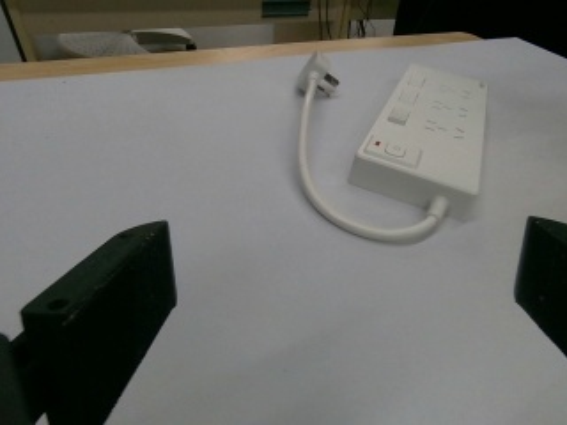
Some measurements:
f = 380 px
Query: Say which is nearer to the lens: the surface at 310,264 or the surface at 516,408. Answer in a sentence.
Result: The surface at 310,264 and the surface at 516,408 differ in depth, and the closer of them is the surface at 516,408.
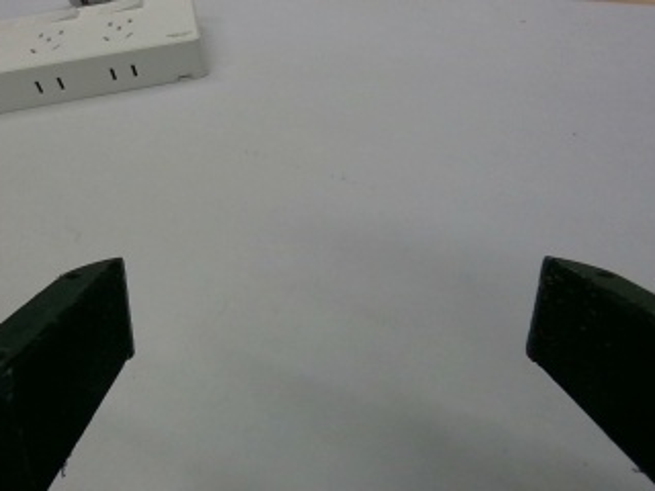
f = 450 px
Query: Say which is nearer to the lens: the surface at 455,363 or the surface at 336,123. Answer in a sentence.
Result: The surface at 455,363 and the surface at 336,123 differ in depth, and the closer of them is the surface at 455,363.
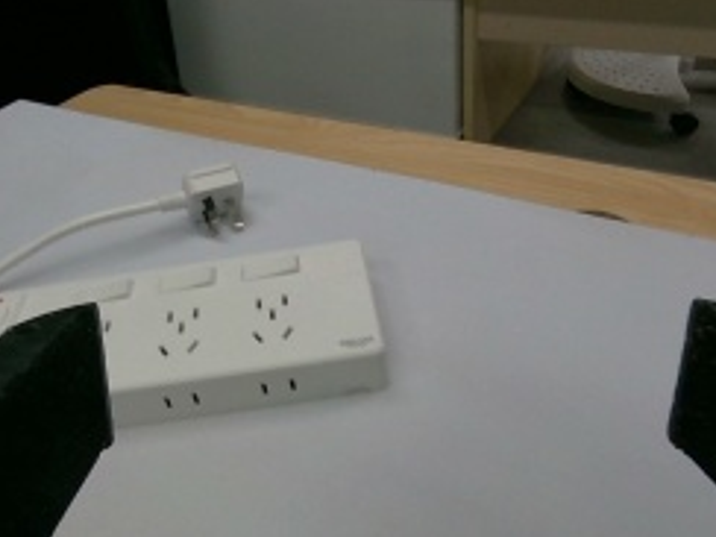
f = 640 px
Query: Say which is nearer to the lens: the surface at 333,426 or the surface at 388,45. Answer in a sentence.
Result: The surface at 333,426 and the surface at 388,45 differ in depth, and the closer of them is the surface at 333,426.
